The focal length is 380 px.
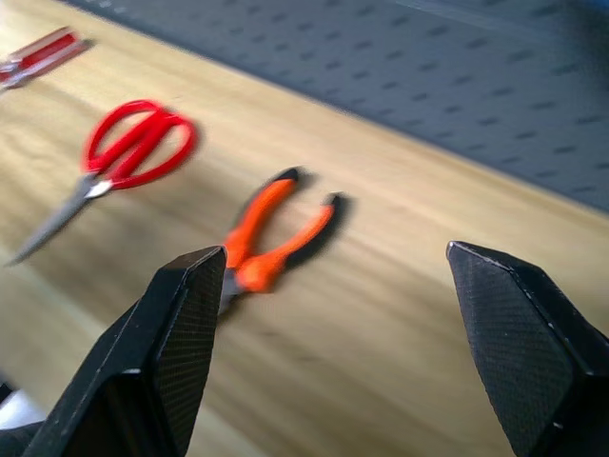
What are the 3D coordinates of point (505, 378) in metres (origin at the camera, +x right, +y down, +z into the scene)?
(0.042, 0.031, 0.075)

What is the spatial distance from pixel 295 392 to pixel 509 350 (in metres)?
0.16

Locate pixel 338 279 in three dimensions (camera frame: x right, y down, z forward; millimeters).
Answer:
(25, 35, 245)

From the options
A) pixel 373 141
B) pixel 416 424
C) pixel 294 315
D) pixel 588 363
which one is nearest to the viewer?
pixel 588 363

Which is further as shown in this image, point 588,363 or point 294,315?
point 294,315

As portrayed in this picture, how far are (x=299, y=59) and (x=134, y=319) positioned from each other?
32.2 cm

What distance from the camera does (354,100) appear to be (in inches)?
13.29

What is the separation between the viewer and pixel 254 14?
1.074 ft

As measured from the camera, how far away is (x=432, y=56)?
0.872 ft

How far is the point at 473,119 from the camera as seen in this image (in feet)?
0.94

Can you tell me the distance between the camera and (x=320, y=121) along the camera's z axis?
31.2cm

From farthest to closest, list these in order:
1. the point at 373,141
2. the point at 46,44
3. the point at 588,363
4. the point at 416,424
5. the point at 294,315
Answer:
the point at 46,44
the point at 373,141
the point at 294,315
the point at 416,424
the point at 588,363

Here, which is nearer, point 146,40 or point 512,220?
point 512,220

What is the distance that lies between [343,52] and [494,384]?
0.943ft

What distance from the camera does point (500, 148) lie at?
11.56 inches

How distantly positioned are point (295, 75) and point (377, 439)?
0.30 metres

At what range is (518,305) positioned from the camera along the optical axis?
0.234 feet

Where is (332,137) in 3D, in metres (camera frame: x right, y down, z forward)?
(0.027, -0.071, 0.303)

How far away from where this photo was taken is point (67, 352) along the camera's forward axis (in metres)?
0.24

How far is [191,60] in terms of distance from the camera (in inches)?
14.54

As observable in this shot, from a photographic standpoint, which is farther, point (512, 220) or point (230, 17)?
point (230, 17)

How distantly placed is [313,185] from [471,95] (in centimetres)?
13.3

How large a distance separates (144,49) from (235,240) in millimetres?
268
